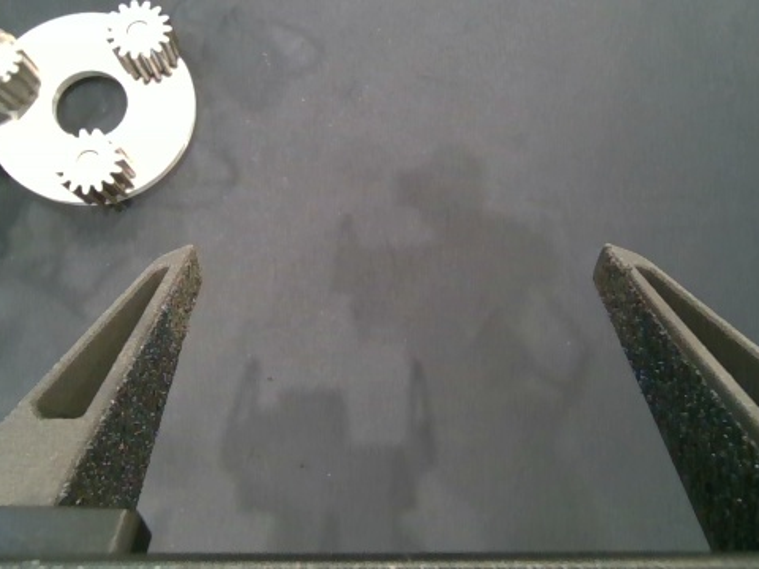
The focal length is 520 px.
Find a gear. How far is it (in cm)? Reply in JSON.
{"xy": [141, 32], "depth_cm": 32.6}
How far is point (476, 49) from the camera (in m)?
0.379
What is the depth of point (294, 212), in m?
0.348
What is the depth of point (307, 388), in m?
0.329
